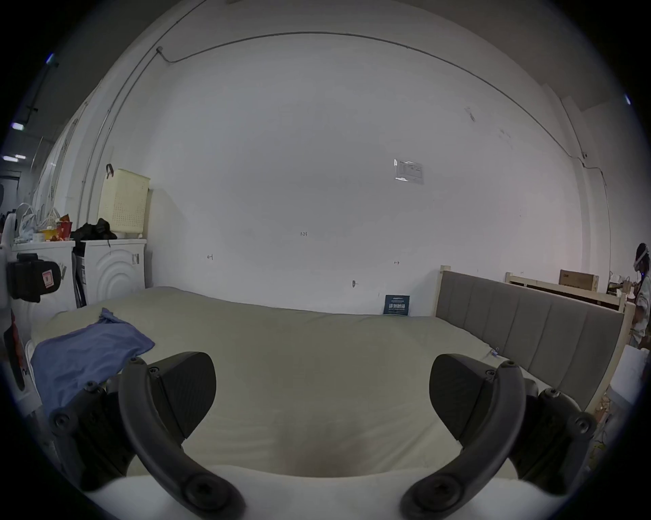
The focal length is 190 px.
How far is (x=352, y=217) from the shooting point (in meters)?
1.173

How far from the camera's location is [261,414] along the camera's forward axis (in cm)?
33.3

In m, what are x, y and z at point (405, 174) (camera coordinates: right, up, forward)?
(0.547, 0.591, 1.162)

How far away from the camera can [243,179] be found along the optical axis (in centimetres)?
114.1

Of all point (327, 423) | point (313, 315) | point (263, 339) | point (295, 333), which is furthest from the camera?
point (313, 315)

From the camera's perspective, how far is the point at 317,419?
1.122 ft

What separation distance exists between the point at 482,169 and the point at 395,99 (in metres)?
0.939

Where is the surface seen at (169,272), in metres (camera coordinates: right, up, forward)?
(-1.208, -0.095, 1.165)

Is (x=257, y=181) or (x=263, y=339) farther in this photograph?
(x=257, y=181)

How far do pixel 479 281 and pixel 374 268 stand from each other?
0.634 meters

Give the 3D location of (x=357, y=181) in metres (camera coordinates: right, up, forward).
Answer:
(0.202, 0.506, 1.160)

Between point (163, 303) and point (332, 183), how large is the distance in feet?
4.108

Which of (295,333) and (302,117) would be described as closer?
(295,333)

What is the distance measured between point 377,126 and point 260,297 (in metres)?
1.441

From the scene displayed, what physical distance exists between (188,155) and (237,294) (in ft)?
3.837

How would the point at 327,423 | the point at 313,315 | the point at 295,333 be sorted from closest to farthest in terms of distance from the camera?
the point at 327,423, the point at 295,333, the point at 313,315

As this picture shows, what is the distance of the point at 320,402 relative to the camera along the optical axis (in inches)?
15.76

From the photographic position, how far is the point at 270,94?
1096 mm

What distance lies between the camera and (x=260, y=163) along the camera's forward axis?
44.74 inches

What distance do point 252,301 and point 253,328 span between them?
1.436 ft

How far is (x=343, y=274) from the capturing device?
3.909 ft

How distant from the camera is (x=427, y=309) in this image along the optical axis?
1.217m

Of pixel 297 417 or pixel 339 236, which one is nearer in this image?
pixel 297 417
